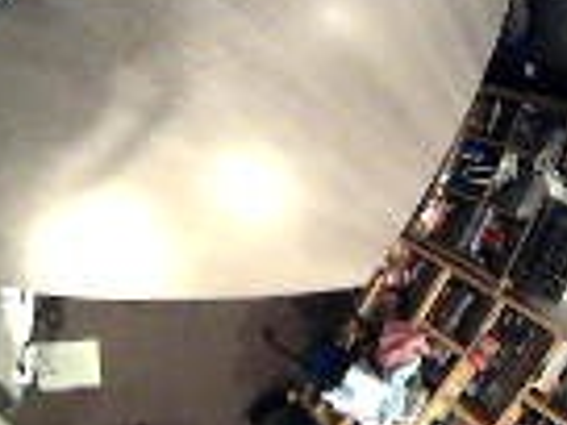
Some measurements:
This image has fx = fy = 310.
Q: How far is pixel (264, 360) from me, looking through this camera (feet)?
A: around 5.8 feet
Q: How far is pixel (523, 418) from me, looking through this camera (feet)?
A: around 4.2 feet
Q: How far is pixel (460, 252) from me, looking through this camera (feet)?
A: around 5.9 feet
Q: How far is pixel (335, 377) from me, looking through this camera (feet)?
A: around 5.8 feet
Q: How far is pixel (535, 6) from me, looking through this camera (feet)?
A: around 3.2 feet
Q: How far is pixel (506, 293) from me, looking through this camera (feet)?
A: around 5.0 feet
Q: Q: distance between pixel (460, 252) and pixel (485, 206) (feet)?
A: around 1.1 feet
